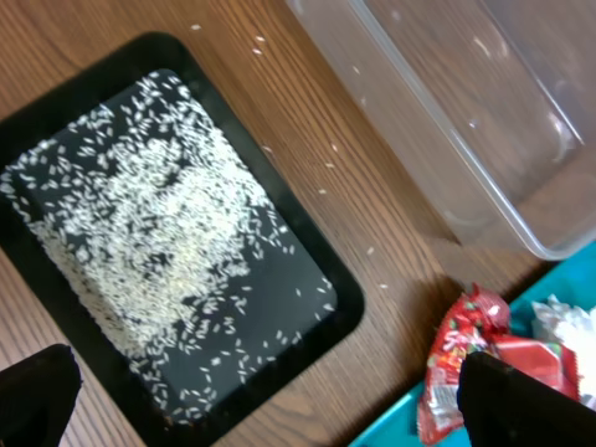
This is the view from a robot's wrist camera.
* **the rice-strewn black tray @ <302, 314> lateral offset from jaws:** 1.1 inches right
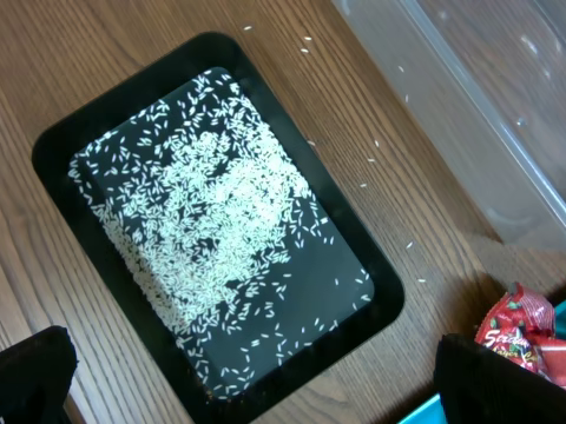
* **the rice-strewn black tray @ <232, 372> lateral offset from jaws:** 0.7 inches left
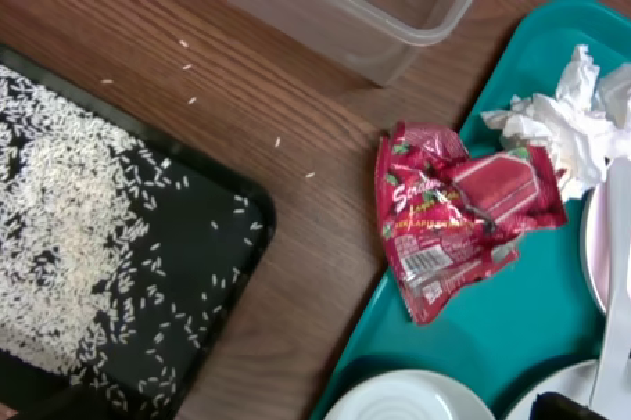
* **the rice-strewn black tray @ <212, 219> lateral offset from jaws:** 2.8 inches left
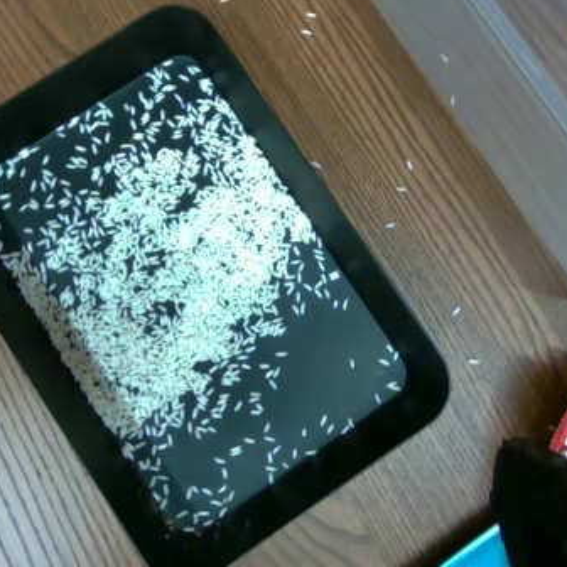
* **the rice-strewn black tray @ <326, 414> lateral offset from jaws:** 2.1 inches right
